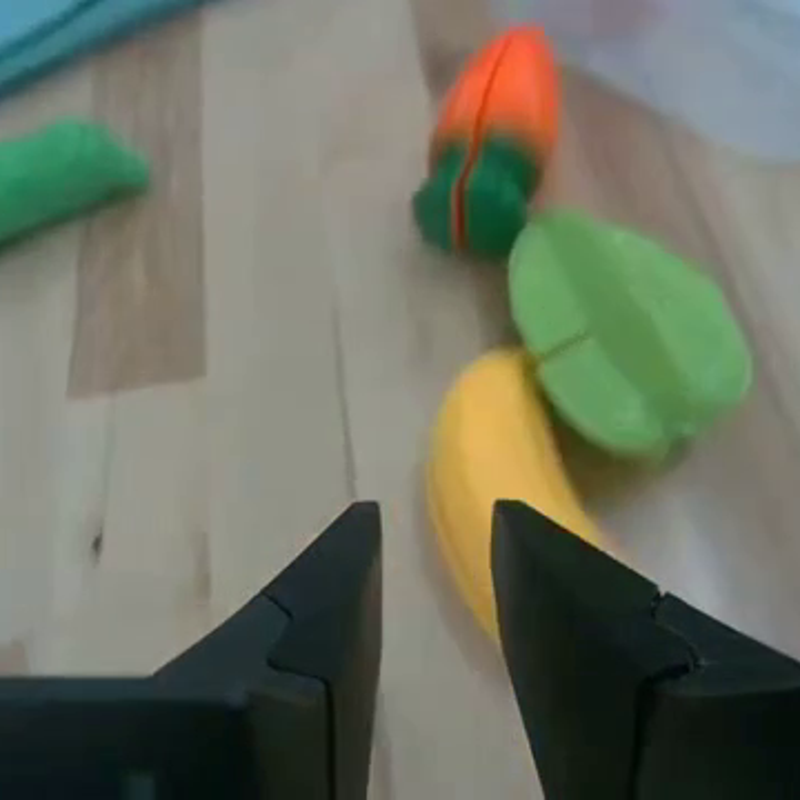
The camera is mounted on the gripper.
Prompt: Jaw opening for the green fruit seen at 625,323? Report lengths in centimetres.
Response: 5.1

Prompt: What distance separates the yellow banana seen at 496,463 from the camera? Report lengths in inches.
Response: 6.8

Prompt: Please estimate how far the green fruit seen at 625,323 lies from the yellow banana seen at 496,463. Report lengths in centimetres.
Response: 4.8

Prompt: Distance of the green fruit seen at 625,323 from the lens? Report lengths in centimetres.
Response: 17.9

